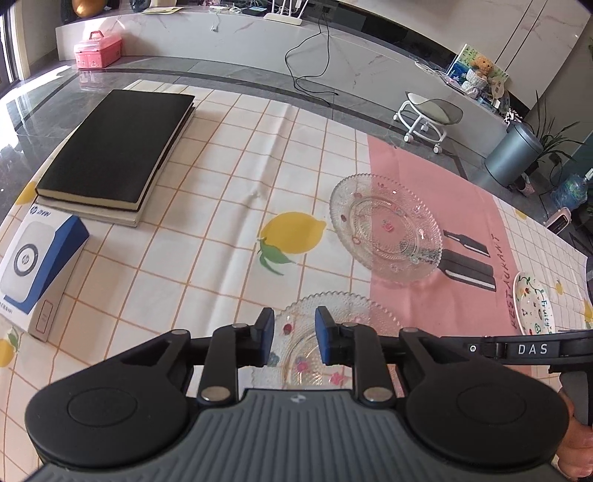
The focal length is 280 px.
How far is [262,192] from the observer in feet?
0.985

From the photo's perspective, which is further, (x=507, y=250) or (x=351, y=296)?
(x=507, y=250)

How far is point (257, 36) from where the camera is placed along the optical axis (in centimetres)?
114.2

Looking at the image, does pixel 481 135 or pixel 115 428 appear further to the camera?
pixel 481 135

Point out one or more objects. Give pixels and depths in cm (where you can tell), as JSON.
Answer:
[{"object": "tablecloth", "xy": [207, 259], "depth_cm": 24.5}, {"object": "painted plate", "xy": [534, 304]}]

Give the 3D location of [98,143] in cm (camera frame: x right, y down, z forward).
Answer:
(-23.5, -12.2, 24.8)

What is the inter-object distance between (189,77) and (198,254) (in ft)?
4.368

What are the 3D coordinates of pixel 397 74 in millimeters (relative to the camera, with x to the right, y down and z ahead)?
(545, -943, 1228)

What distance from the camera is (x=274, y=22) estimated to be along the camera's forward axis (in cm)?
107.2

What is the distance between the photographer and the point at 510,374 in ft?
0.179

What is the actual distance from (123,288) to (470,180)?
62.44 inches

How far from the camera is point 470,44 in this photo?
3.615ft

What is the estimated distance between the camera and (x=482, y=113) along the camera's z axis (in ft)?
4.164

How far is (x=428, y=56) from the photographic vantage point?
1298 mm

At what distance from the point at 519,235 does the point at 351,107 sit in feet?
3.725

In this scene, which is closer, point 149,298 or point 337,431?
point 337,431

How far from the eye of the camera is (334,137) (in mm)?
397

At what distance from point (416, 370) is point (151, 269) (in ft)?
0.749
